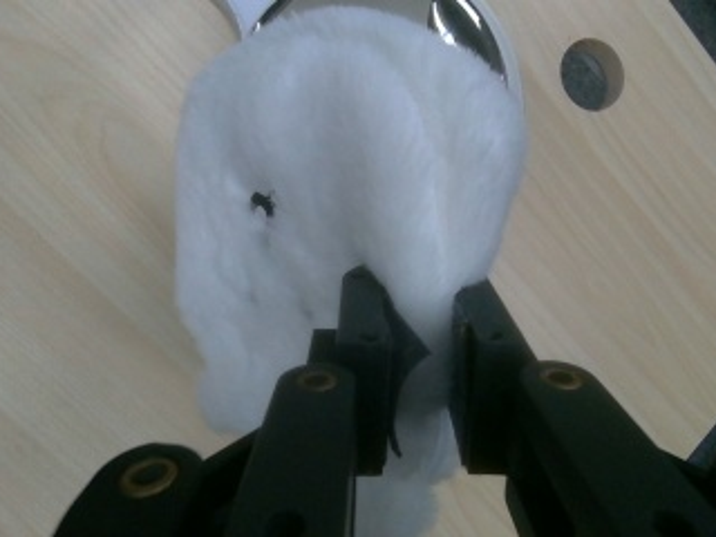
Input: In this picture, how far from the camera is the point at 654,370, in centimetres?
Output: It's about 34.5 centimetres away.
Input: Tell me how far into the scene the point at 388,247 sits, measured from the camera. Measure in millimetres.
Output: That's 95 millimetres.
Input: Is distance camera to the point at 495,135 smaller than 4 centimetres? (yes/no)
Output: no
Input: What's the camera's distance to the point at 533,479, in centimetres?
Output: Roughly 6.9 centimetres from the viewpoint.
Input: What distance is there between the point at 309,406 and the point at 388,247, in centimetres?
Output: They're about 3.9 centimetres apart.
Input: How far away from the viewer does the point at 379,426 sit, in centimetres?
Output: Roughly 8.0 centimetres.
